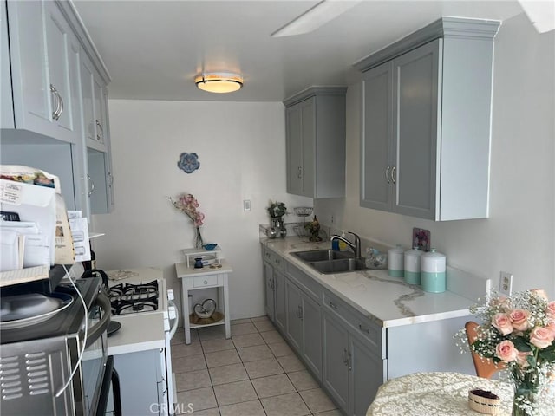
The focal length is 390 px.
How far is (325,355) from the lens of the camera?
2.72 m

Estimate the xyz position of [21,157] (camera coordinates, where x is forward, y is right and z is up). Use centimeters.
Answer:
(157, -104, 21)

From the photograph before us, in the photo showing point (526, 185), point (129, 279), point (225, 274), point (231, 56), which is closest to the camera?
point (526, 185)

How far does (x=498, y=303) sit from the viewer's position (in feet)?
4.10

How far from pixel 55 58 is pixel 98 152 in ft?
3.75

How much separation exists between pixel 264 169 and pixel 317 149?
875mm

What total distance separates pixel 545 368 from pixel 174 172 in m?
3.45

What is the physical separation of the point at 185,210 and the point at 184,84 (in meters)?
1.32

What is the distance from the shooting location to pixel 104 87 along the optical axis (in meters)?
2.74

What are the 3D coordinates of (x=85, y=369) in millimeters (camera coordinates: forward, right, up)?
(975, -484, -407)

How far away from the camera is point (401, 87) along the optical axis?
2.20 m

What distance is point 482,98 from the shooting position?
1.98 metres

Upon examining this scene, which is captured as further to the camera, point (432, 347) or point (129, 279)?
point (129, 279)

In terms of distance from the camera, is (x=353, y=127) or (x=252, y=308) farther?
(x=252, y=308)

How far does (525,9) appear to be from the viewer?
1.52 meters

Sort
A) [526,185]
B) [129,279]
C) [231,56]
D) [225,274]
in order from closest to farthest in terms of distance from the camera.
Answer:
[526,185] < [231,56] < [129,279] < [225,274]

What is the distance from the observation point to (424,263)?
7.53 ft

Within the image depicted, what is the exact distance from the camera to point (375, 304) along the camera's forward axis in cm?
212

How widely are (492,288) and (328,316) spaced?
103 centimetres

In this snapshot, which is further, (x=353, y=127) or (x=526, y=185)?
(x=353, y=127)

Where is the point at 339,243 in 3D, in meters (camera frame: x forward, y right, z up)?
(3.60, 0.58, -0.34)

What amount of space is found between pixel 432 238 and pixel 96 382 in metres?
2.07

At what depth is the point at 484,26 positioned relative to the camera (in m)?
1.89
